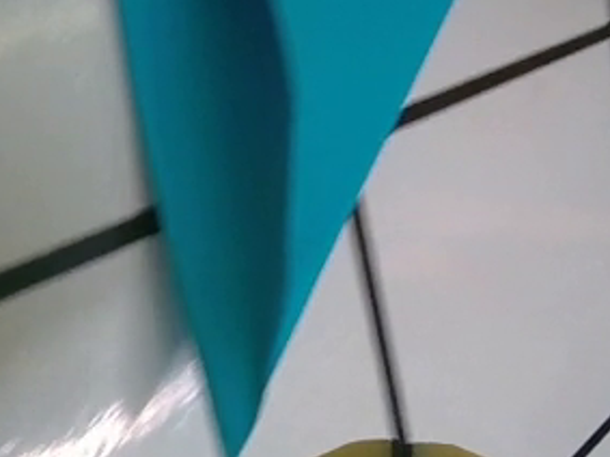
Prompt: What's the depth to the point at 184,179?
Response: Approximately 12.5 cm

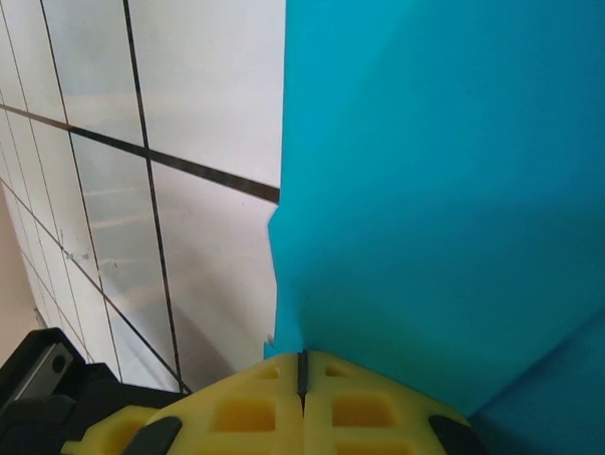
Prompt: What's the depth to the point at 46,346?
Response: Approximately 13.9 cm

